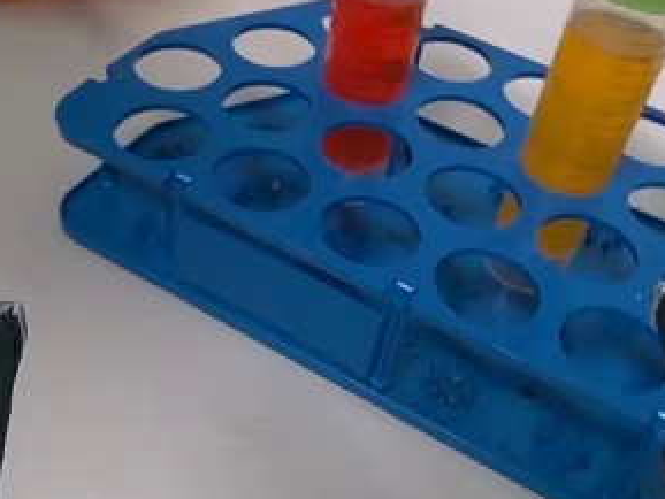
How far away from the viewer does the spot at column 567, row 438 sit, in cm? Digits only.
25.5
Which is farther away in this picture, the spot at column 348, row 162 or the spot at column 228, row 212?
spot at column 348, row 162
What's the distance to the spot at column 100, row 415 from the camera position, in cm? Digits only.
24.6
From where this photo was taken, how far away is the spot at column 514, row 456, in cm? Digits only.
25.0
